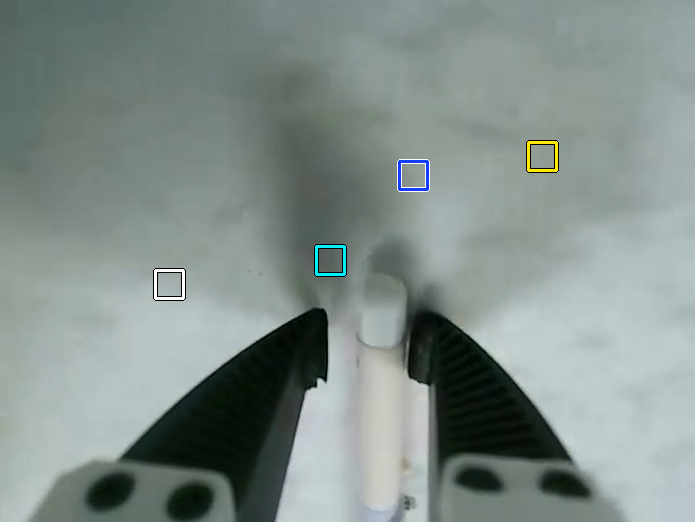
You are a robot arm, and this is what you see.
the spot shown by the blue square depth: 12.5 cm
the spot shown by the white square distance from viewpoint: 14.4 cm
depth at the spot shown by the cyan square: 13.8 cm
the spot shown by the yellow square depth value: 12.1 cm
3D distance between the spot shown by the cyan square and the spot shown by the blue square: 3.3 cm
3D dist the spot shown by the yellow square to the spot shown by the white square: 10.8 cm
